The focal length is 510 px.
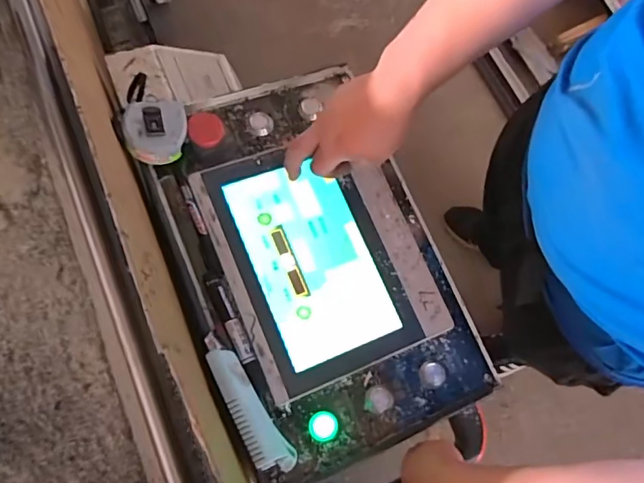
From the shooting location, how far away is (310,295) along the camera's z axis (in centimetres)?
56.0

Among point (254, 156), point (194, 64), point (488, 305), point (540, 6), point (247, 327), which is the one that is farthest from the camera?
point (488, 305)

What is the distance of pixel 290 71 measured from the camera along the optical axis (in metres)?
1.585

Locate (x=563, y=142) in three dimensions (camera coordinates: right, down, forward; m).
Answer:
(0.181, -0.074, 0.367)

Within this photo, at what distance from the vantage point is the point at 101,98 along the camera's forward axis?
54.9cm

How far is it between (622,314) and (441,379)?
0.720ft

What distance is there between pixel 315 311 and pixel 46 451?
741mm

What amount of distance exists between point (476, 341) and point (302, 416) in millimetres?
211

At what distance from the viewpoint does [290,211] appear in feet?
1.918

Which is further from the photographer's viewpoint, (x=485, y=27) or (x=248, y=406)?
(x=248, y=406)

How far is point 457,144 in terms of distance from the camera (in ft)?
4.617

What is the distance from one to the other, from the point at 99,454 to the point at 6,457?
178 mm

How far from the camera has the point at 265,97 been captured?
631 millimetres

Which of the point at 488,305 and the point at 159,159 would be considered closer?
the point at 159,159

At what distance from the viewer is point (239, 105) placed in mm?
626

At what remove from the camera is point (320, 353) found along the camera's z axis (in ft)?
1.776

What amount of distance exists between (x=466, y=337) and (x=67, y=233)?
0.855 metres

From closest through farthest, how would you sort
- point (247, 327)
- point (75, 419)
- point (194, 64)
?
point (247, 327) < point (194, 64) < point (75, 419)

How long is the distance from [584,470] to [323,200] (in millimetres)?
377

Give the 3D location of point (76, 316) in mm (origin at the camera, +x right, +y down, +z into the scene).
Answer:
(-471, 147, 1030)

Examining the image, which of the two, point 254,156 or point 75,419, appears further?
point 75,419

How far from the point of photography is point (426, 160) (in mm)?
1420

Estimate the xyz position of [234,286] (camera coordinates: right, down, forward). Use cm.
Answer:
(-9.2, 4.8, 55.1)
